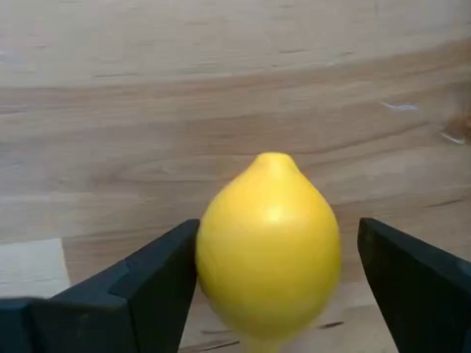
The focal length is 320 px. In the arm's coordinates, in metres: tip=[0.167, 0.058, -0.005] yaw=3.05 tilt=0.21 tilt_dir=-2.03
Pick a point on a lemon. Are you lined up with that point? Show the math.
Lemon: pixel (269, 245)
Where the gripper would land: (283, 232)
Gap right in the image ≈ -0.008 m
Gap up in the image ≈ 0.005 m (measured in the arm's xy plane; from this camera angle, the point appears below the landing spot)
Image right, in the arm's axes = (cos(yaw), sin(yaw)) = (cos(3.05), sin(3.05)) = (-0.996, 0.091)
Image up, in the arm's axes = (-sin(yaw), cos(yaw)) = (-0.091, -0.996)
Move = gap right * image right + gap up * image up = -0.008 * (-0.996, 0.091) + 0.005 * (-0.091, -0.996) = (0.008, -0.006) m
Goal = tip + move = (0.167, 0.058) + (0.008, -0.006) = (0.175, 0.052) m
Distance to move = sqrt(0.008^2 + (-0.006)^2) = 0.010 m
Lined up (within 0.02 m)? 0.010 < 0.02, so yes
